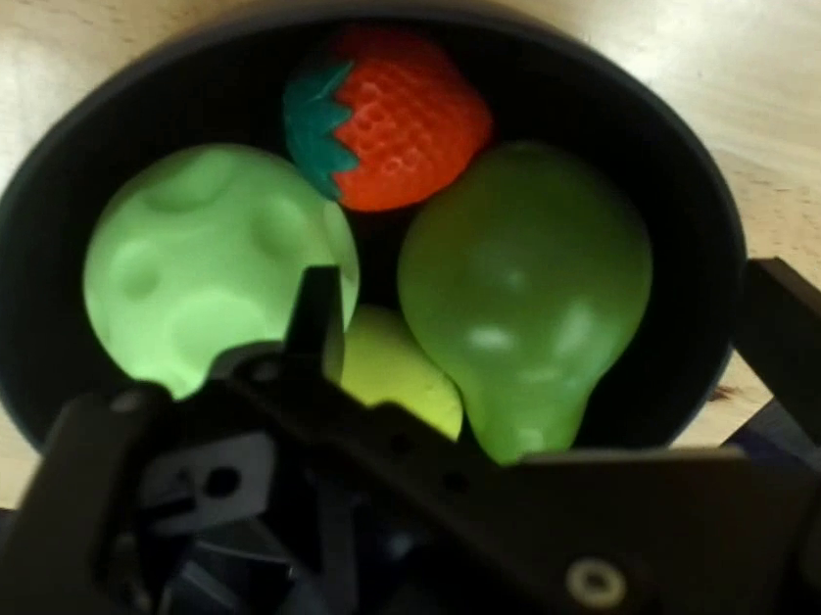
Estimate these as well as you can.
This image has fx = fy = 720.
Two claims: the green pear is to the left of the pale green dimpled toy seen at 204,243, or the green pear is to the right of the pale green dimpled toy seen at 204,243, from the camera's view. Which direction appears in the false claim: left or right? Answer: left
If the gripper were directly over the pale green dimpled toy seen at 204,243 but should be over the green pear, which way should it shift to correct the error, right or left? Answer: right
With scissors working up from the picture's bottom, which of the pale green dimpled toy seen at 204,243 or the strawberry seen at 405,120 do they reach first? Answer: the pale green dimpled toy
